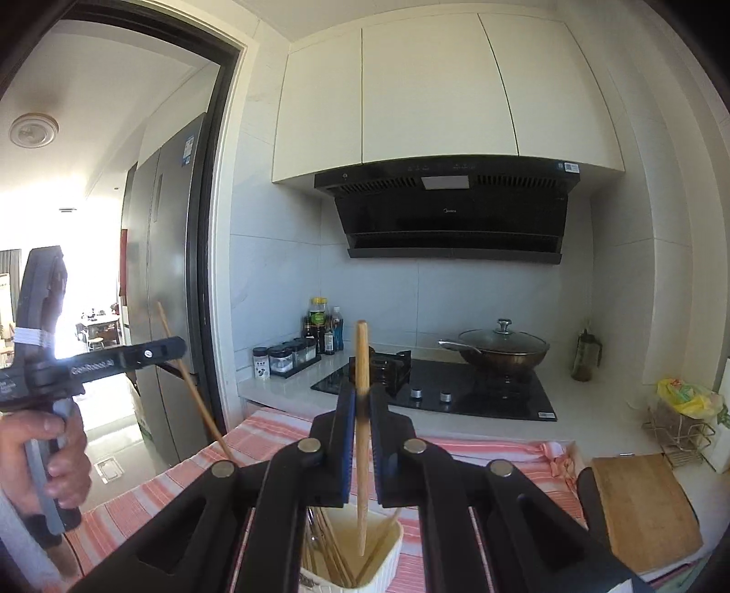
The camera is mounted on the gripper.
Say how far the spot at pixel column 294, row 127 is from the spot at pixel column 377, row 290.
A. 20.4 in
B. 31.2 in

B

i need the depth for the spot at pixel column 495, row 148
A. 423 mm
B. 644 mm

B

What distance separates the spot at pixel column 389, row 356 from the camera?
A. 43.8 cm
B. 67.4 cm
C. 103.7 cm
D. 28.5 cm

C

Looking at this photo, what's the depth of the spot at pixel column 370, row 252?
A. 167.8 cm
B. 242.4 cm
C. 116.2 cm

C

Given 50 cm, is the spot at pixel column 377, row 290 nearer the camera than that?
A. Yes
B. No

B

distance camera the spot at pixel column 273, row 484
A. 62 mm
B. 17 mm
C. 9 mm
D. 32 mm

A

